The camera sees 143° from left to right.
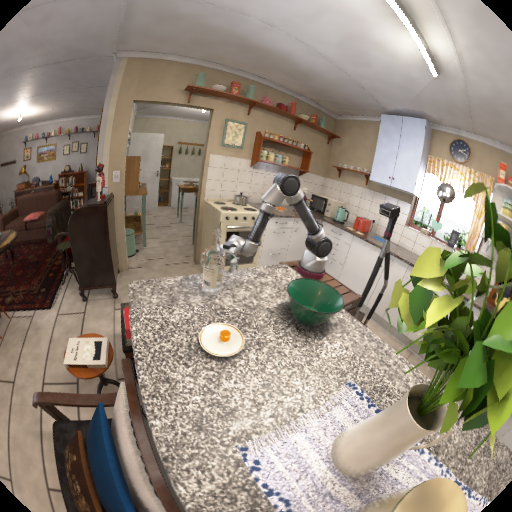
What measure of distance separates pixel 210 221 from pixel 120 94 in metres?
1.861

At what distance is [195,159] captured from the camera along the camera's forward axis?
5598mm

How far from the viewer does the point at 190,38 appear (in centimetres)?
105.9

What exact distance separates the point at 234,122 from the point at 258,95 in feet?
1.782

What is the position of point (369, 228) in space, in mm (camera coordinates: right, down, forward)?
(1535, -372, 2471)

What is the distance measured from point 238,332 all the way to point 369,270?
213.1cm

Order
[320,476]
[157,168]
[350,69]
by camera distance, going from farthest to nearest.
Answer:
[157,168], [350,69], [320,476]

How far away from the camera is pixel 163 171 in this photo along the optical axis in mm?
5260

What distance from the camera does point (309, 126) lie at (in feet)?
8.688

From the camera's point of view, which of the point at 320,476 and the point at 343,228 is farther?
the point at 343,228

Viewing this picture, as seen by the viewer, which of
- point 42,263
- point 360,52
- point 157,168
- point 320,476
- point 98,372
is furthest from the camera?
point 157,168

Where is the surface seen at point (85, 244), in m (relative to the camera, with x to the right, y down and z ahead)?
(-1.573, -0.106, 1.435)

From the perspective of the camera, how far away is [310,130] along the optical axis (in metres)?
2.729

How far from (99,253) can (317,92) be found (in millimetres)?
3230

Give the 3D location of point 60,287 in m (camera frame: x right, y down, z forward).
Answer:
(-2.324, 0.374, 1.632)

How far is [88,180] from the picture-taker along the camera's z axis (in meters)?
4.141

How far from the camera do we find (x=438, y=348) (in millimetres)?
215

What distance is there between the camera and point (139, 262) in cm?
255.1

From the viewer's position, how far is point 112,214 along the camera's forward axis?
1753mm

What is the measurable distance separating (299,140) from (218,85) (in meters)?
1.497

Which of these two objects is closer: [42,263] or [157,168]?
[42,263]

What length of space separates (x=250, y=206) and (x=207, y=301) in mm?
1939

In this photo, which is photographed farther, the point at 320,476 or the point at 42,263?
the point at 42,263
